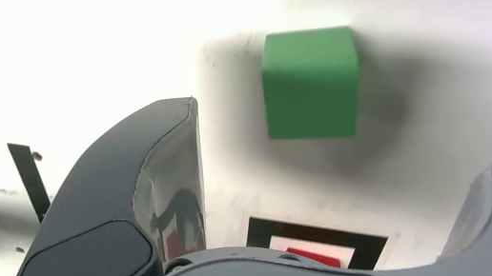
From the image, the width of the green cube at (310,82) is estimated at 1.6 inches.
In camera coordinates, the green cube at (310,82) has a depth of 6.4 inches.
